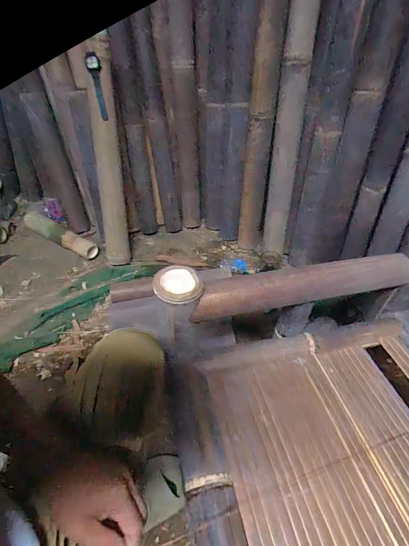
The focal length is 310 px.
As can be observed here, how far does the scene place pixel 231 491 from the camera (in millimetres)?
389

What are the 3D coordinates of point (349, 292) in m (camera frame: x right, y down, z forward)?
(0.245, 0.033, 0.519)

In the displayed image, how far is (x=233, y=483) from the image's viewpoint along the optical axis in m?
0.398

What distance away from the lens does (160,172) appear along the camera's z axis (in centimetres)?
108.8

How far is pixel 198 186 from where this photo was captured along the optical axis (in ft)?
3.642

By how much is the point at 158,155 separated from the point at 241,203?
0.345 metres

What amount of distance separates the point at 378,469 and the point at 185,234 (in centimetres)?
94.8

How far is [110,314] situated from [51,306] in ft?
0.650

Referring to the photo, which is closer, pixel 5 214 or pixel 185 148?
pixel 185 148

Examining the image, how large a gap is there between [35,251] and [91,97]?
0.572 metres

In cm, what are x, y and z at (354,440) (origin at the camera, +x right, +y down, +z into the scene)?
(22.0, 24.6, 45.0)

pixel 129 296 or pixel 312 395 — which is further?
pixel 129 296

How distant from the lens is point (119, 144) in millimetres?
964

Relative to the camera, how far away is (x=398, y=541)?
376 mm

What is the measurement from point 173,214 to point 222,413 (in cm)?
93.0

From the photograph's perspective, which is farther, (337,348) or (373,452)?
(337,348)

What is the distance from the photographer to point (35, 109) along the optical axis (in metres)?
1.005

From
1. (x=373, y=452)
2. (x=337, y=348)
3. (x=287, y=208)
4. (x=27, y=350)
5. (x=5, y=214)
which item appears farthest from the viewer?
(x=5, y=214)

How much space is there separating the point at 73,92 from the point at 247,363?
888 millimetres

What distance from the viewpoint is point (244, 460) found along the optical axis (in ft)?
1.409

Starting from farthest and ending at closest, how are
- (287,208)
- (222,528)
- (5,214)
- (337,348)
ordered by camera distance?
(5,214) → (287,208) → (337,348) → (222,528)

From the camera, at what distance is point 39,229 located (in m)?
1.140

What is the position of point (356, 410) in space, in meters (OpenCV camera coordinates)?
(0.238, 0.216, 0.481)
